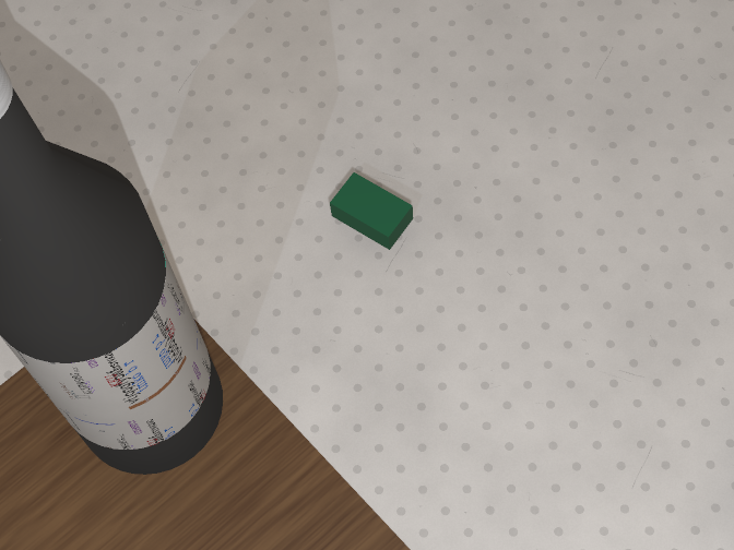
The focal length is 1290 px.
Report the depth value at the surface at (226, 268). (Unit: centimetres) 69.9 centimetres.
If I'm looking through this camera, how far away is the bottle at (66, 266) in centimetres? 46.8 centimetres.
Looking at this photo, what's the depth of the block at (371, 211) in centimetres? 69.2 centimetres.
